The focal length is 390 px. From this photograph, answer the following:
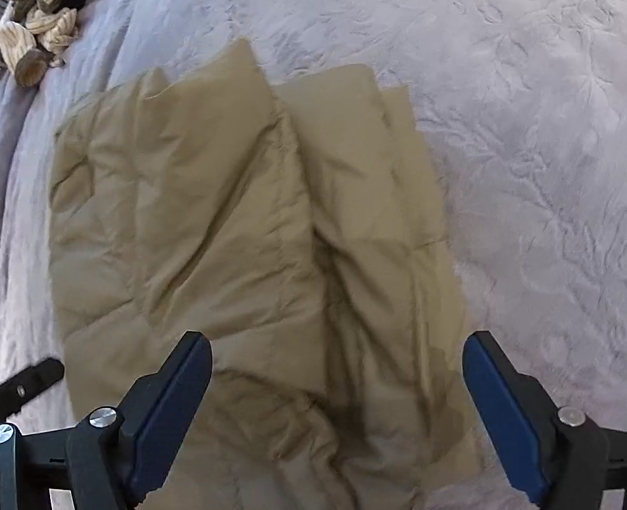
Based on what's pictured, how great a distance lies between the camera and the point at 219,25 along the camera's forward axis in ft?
1.172

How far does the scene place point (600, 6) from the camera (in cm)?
14.7

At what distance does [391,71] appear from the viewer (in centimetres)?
23.8

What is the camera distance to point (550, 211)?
0.157 metres

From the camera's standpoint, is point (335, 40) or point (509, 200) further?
point (335, 40)

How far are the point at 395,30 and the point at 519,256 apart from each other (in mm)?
185

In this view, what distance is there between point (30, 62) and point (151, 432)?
1.009 meters

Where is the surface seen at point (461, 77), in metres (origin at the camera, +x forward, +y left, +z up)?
(0.200, -0.086, 0.104)

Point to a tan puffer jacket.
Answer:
(245, 260)

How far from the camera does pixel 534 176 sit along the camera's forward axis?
16.3cm

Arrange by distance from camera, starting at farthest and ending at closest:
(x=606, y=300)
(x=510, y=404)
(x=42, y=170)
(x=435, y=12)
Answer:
(x=42, y=170)
(x=435, y=12)
(x=606, y=300)
(x=510, y=404)

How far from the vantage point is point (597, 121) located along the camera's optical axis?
146mm

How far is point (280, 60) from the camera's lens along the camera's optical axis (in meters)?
0.299

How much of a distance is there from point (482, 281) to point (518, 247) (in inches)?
0.93

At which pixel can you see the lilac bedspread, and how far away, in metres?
(600,119), 0.145 metres

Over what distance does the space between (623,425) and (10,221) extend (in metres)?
0.989

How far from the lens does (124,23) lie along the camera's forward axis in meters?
0.486

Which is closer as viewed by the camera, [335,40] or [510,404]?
[510,404]

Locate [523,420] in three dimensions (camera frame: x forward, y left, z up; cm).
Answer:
(6.8, -4.4, -3.6)
